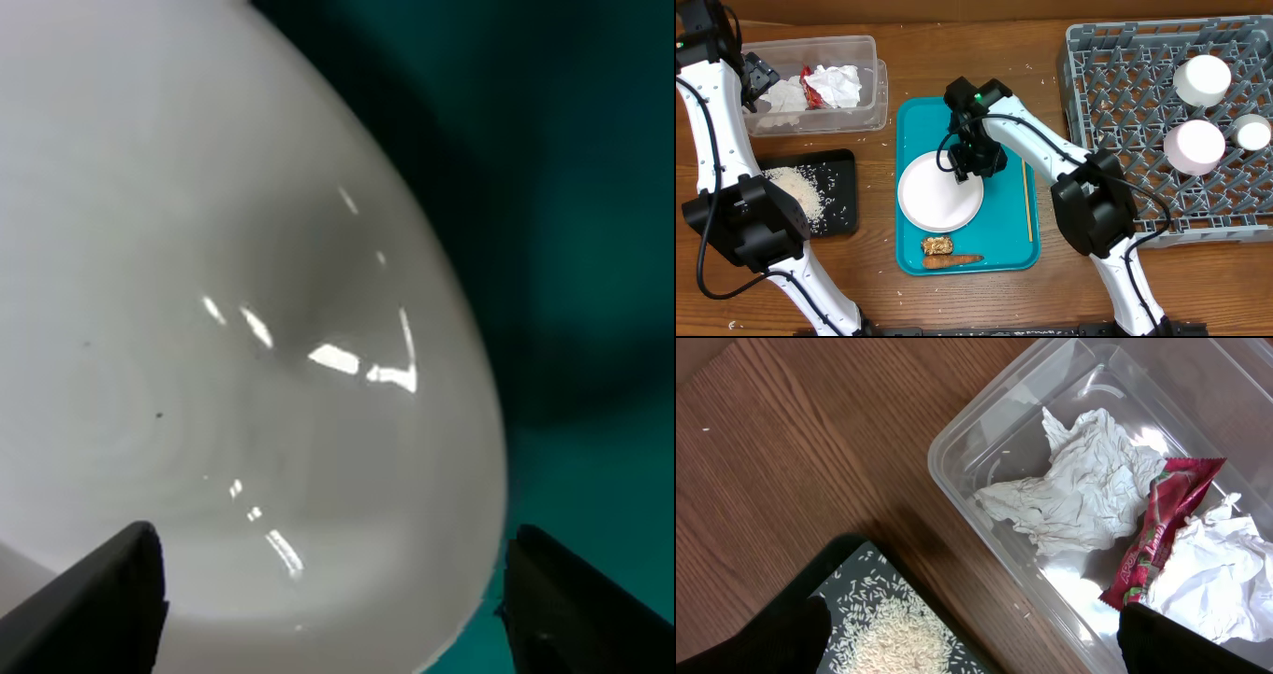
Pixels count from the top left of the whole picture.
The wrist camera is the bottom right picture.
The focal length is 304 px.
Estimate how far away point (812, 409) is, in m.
0.295
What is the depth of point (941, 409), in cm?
28.5
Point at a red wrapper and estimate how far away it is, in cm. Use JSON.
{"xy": [1156, 525], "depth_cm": 21.8}
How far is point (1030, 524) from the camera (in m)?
0.248
